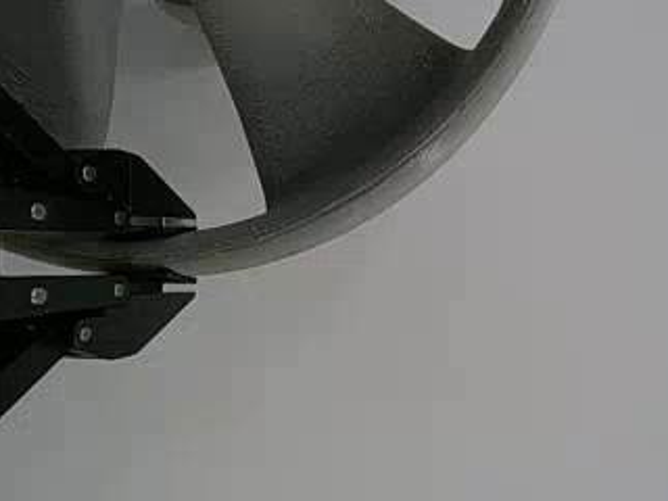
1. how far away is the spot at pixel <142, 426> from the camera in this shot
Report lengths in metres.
0.276
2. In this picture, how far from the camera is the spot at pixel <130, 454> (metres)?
0.277
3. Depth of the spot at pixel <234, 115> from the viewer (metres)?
0.270
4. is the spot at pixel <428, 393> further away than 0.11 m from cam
Yep.
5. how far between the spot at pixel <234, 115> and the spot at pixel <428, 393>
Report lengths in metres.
0.199
